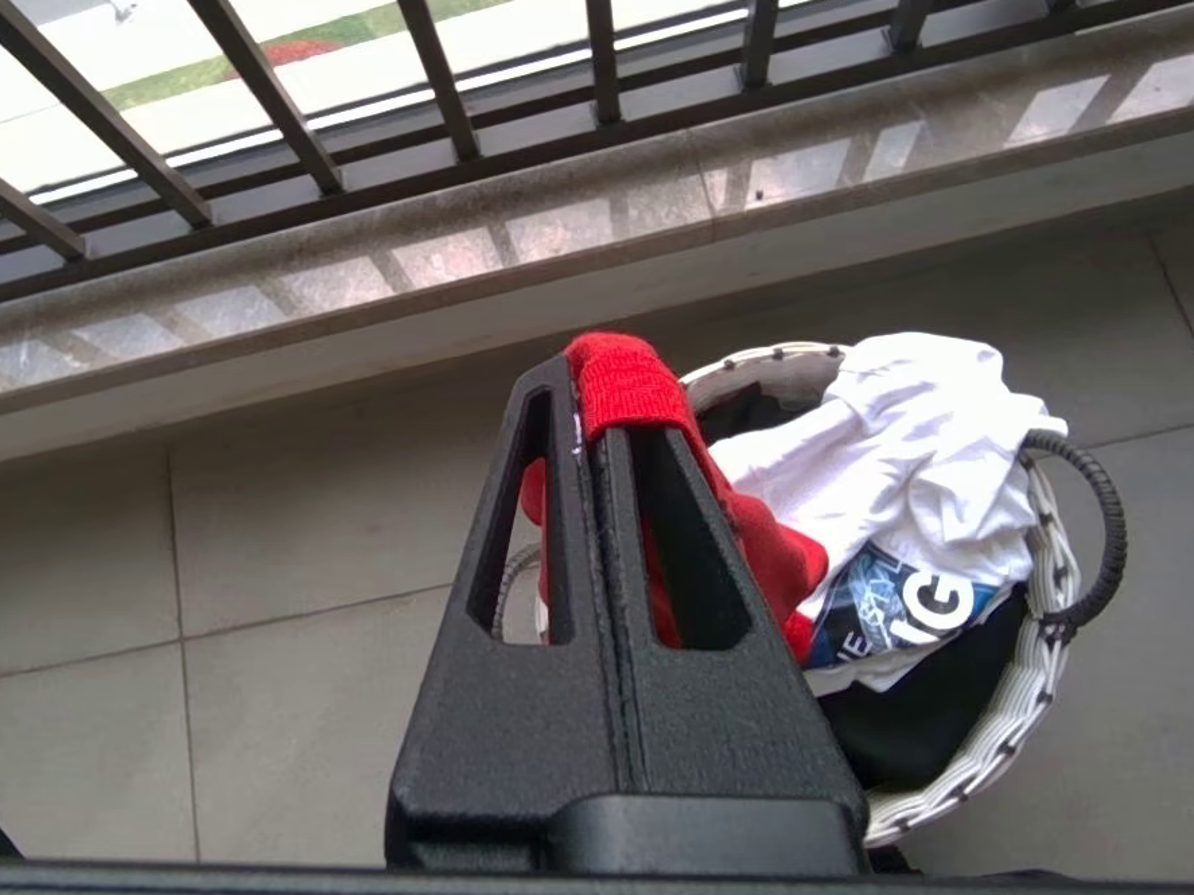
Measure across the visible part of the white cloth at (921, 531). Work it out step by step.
Actual size ≈ 20.8 cm
Opposite edges: (825, 393), (982, 618)
Size in the image = sqrt((982 - 825)^2 + (618 - 393)^2) = 274 px
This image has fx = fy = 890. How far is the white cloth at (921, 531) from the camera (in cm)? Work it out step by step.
Distance = focal length * actual size / size in the image = 890 * 20.8 / 274 = 67.6 cm
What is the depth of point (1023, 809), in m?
0.930
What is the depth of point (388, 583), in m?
1.102
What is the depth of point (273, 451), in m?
1.143
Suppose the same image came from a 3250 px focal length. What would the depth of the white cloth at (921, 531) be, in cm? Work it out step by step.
Distance = focal length * actual size / size in the image = 3250 * 20.8 / 274 = 246.7 cm
